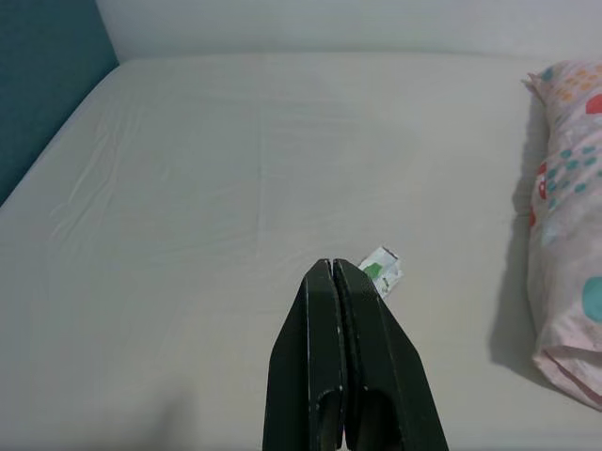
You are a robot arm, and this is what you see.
I'm trying to figure out if pixel x=62, y=323 or pixel x=317, y=397 is closer to the camera. Which?
[A] pixel x=317, y=397
[B] pixel x=62, y=323
[A] pixel x=317, y=397
What distance is there between pixel x=146, y=416 and pixel x=157, y=320?
[A] 11 cm
[B] 5 cm
[C] 4 cm
[D] 7 cm
[A] 11 cm
does the camera sit more than 20 cm from pixel x=217, y=267
[A] Yes
[B] No
[A] Yes
Report the depth value at pixel x=161, y=369.
[A] 29 cm
[B] 43 cm
[B] 43 cm
